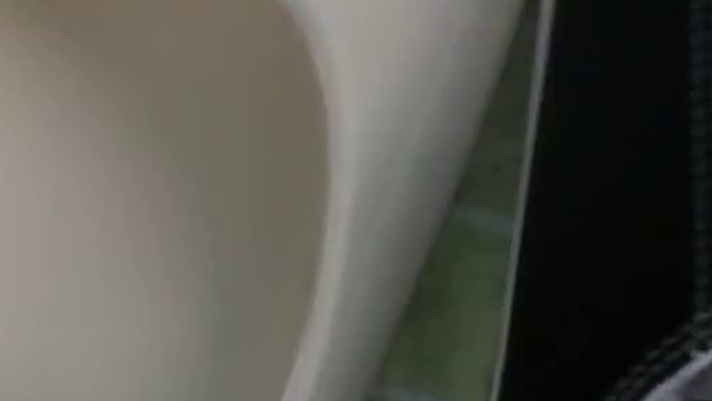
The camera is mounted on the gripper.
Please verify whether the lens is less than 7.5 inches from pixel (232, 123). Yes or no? No.
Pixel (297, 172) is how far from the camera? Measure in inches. 9.9 inches.
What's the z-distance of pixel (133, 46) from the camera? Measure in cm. 25.8 centimeters.
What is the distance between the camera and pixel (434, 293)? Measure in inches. 10.5 inches.
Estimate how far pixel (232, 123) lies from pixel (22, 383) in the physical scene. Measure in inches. 2.6 inches.
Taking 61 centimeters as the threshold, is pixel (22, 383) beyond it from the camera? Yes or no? No.
